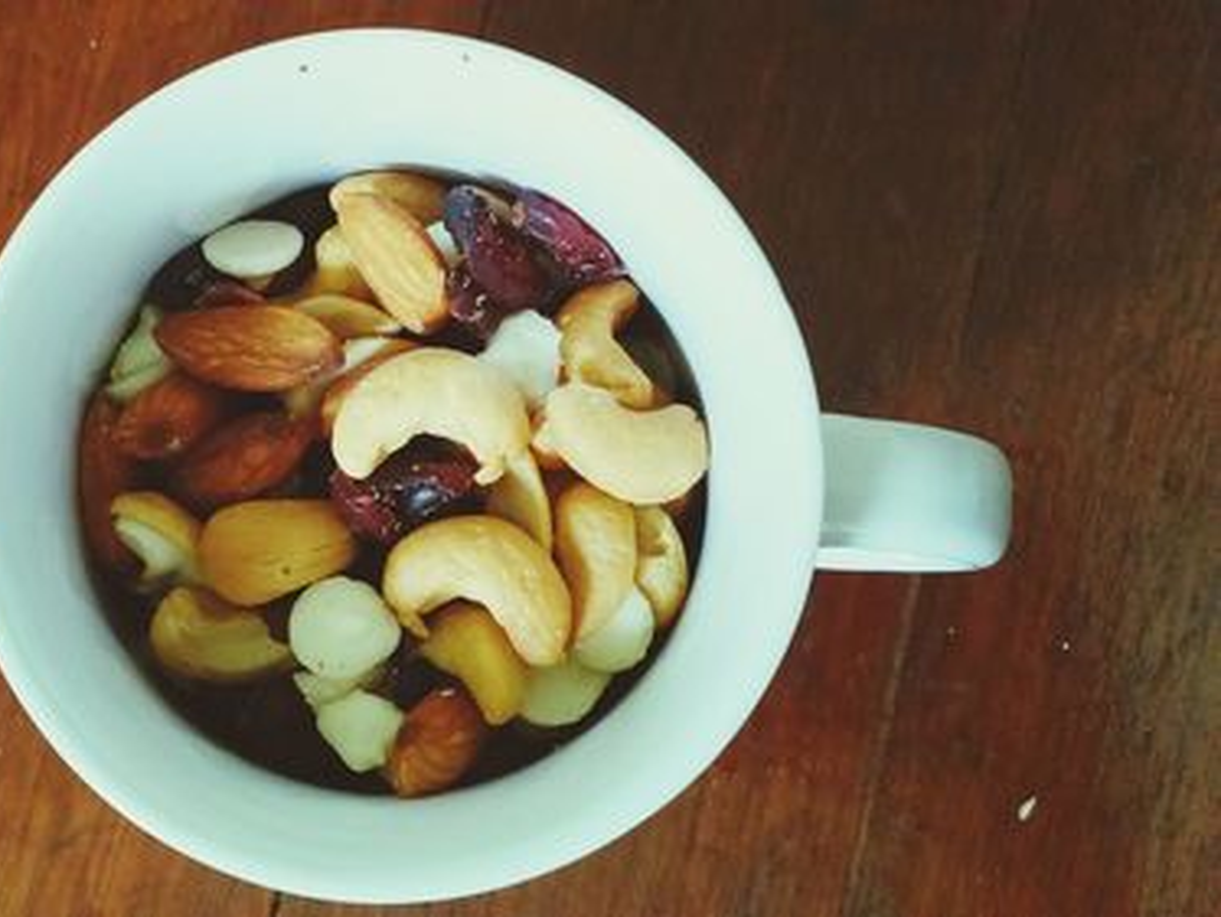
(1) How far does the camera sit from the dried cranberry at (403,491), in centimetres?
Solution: Roughly 35.6 centimetres.
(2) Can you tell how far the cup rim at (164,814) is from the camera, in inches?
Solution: The depth is 13.2 inches.
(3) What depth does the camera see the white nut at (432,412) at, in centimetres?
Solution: About 35.0 centimetres from the camera.
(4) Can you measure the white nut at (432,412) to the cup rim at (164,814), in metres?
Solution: 0.055 metres
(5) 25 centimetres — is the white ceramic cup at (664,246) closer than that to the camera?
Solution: no
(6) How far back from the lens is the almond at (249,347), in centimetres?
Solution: Depth: 36.1 centimetres.
